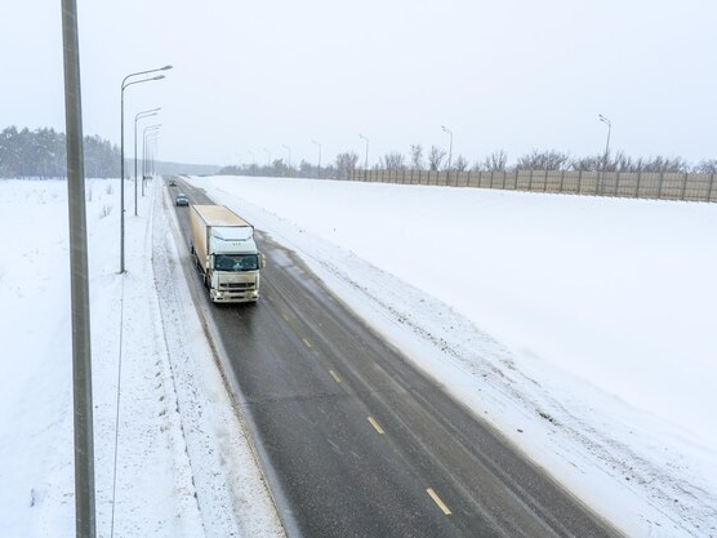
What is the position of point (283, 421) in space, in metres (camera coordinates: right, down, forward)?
(-1.77, 3.58, 11.86)

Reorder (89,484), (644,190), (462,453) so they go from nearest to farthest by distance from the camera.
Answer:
(89,484) → (462,453) → (644,190)

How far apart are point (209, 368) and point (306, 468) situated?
225 inches

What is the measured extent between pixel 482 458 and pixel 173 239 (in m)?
30.6

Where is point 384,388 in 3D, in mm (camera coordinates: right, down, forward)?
(732, 3320, 13935)

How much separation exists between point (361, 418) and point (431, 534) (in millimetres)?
4023

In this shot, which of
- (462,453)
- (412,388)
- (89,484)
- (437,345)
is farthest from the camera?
(437,345)

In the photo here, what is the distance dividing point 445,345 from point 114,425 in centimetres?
1076

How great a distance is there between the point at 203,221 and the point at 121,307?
604cm

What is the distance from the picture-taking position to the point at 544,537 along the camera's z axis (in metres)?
8.57

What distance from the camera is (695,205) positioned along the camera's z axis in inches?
1107

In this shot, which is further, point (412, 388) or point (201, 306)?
point (201, 306)

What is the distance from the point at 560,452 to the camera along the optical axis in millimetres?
11354

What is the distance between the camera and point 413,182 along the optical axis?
6220 cm

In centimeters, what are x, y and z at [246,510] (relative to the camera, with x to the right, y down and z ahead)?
(-193, 417, 872)

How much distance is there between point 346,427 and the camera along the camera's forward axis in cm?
1173

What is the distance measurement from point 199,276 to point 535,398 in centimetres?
1761

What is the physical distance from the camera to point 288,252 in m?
33.6

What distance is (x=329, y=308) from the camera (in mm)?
21331

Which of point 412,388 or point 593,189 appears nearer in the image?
point 412,388

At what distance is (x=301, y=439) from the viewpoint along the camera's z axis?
11.1 meters

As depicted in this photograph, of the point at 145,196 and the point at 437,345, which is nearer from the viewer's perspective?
the point at 437,345

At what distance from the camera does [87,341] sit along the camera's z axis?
225 inches
